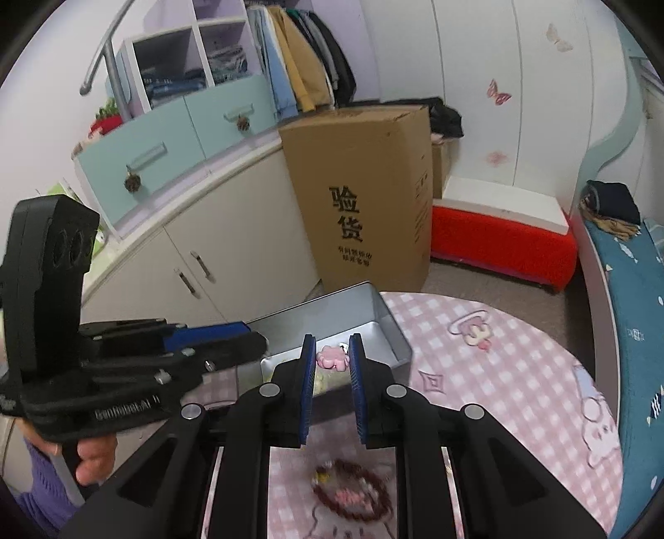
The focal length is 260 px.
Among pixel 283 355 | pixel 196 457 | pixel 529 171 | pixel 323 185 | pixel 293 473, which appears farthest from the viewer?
pixel 529 171

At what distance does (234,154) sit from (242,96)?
0.226 metres

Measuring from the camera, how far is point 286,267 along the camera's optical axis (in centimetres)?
104.5

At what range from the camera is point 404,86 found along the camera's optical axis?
998 millimetres

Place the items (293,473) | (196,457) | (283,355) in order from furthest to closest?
(283,355) > (293,473) > (196,457)

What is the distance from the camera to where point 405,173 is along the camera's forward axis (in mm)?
677

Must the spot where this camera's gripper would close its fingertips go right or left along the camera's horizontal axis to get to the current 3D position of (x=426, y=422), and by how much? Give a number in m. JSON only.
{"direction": "right", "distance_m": 0.026}

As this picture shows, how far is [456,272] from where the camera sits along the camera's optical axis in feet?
4.001

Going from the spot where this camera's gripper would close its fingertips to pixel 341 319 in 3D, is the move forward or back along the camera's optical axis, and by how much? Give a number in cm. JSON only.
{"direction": "forward", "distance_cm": 14.2}

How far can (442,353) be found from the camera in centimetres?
24.3

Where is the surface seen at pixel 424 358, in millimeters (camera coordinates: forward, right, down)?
(244, 94, 83)

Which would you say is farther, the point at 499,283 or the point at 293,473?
the point at 499,283

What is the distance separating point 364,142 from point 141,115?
2.149 ft

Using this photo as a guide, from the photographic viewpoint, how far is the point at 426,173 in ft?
2.699

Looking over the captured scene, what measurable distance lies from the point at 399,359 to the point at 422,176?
0.730 meters

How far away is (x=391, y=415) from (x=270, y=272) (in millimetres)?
935

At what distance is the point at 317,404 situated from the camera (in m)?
0.186

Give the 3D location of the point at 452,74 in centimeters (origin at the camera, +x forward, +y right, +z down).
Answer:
(83.6, 56.7, -97.0)

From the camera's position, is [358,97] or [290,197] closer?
[290,197]

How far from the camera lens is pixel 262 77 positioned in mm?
735

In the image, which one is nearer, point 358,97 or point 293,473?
point 293,473

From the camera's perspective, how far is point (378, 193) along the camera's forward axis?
2.479ft

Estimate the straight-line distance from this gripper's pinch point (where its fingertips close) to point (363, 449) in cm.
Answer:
13.4

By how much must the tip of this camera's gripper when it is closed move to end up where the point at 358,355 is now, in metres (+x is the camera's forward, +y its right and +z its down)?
(-0.028, 0.009, -0.005)

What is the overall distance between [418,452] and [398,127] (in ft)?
2.294

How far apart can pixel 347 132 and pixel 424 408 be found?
0.736 meters

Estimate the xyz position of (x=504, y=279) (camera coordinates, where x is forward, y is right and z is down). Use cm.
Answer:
(111.1, 88.4, 0.9)
